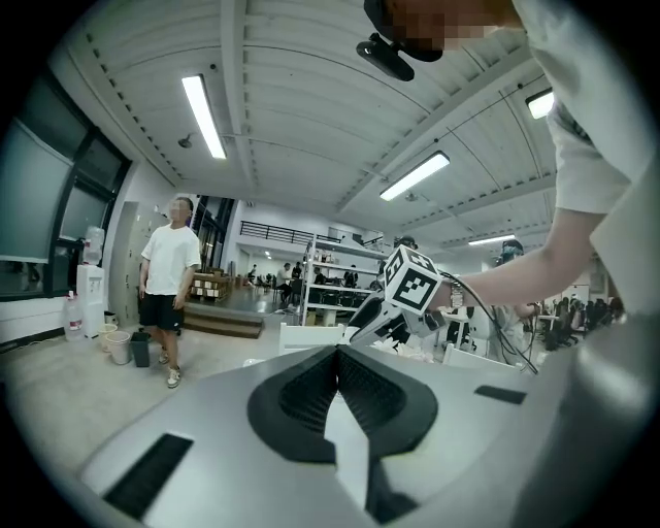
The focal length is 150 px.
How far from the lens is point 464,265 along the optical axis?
403.2 cm

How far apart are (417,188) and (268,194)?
115.93 inches

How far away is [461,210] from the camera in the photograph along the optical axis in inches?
97.48

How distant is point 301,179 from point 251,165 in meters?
0.92

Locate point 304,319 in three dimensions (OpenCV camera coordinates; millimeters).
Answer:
(-509, 915, 2659)

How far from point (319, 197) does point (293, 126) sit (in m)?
1.78

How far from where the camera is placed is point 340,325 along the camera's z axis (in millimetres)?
903

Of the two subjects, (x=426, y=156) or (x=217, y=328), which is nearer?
(x=426, y=156)

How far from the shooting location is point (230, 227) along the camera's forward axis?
440.2 cm

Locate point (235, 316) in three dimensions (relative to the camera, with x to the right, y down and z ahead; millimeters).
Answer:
(-1862, 922, 2607)

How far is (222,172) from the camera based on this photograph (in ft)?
7.70

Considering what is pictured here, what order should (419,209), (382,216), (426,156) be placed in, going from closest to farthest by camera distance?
(426,156), (419,209), (382,216)

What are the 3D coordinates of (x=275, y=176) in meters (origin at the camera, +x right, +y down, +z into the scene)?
(-1.068, -1.693, 2.547)

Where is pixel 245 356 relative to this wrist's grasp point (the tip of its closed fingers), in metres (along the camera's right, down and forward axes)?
(-1.140, 1.095, 1.587)

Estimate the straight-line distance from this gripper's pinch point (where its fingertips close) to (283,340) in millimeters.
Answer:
768

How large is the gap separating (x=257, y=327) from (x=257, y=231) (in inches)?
128.33

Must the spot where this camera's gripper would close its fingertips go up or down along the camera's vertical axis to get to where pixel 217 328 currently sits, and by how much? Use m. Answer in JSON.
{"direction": "down", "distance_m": 0.949}

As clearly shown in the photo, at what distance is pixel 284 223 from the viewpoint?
4.91 metres

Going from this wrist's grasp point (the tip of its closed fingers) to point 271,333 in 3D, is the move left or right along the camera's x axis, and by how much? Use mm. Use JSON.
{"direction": "left", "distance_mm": 1170}

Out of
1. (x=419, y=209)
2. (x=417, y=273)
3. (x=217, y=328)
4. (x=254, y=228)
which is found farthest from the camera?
(x=254, y=228)

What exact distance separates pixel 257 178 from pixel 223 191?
857 millimetres

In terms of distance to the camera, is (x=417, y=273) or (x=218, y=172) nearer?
(x=417, y=273)

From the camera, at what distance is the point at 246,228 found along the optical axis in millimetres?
4572

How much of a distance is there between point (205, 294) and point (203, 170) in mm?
2601

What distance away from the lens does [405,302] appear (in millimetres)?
206

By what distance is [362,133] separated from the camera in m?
1.51
